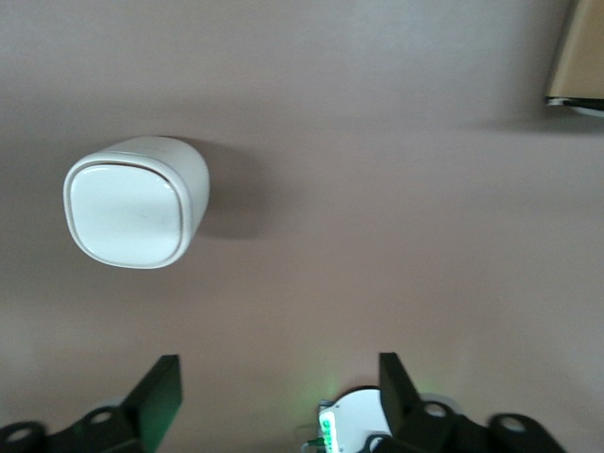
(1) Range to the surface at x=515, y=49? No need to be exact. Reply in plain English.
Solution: The depth is 0.45 meters.
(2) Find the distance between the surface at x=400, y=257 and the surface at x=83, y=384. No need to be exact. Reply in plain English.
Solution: Best guess: 0.62 meters.
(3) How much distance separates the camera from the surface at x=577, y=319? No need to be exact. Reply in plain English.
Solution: Roughly 0.63 meters from the viewpoint.
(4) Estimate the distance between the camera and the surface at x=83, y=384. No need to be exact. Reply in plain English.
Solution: Maybe 0.67 meters.
